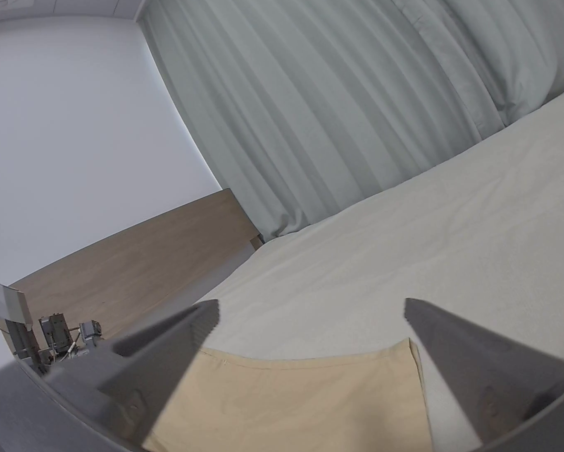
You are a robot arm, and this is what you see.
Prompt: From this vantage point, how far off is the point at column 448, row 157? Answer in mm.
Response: Its depth is about 724 mm.

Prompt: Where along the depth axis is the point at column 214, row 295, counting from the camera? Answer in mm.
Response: Roughly 912 mm.

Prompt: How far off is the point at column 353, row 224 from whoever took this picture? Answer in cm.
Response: Close to 73.3 cm.

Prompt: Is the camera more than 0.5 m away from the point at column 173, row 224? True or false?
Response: True.

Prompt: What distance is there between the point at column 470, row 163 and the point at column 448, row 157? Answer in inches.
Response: Close to 11.7 in.

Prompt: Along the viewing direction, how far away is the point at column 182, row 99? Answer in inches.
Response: Maybe 51.8 in.

